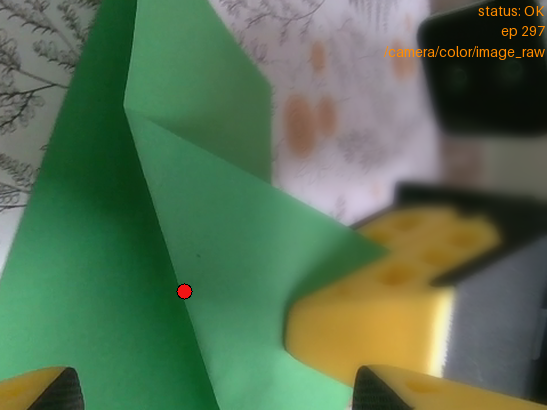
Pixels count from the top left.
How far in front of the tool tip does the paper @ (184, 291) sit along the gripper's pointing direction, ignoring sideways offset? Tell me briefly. Around 21 mm forward.
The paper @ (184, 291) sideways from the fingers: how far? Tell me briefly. Should be 8 mm to the left.
